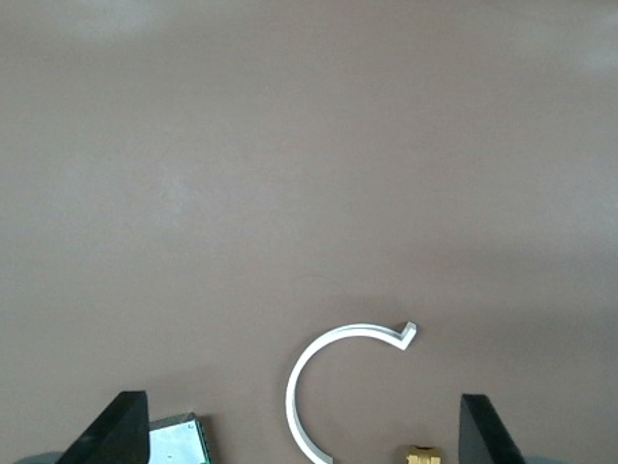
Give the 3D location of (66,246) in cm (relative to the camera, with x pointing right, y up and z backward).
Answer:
(-27.4, -1.6, -61.1)

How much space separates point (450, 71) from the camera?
0.574 metres

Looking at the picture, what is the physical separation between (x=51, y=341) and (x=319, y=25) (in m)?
0.468

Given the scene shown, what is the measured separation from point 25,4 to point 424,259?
53.8 cm

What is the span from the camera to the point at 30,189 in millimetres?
614

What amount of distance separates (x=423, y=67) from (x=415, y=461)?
0.426 meters

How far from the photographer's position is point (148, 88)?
0.602 meters

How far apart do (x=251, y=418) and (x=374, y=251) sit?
9.08 inches

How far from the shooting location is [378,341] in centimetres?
58.3

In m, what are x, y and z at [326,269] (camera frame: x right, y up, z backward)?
(0.020, -0.041, -0.587)

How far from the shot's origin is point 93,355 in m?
0.610

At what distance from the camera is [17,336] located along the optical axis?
0.617 metres

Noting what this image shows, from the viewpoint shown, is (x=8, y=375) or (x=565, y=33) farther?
(x=8, y=375)

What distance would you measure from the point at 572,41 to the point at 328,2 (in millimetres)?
274

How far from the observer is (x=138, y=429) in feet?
0.483

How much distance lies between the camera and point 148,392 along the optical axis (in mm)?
605

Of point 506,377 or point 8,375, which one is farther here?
point 8,375

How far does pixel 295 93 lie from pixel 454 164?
0.194 metres

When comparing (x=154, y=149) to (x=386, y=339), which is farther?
(x=154, y=149)

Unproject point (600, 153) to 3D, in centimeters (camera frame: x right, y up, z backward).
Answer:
(32.1, 8.6, -56.0)

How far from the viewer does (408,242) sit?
579mm
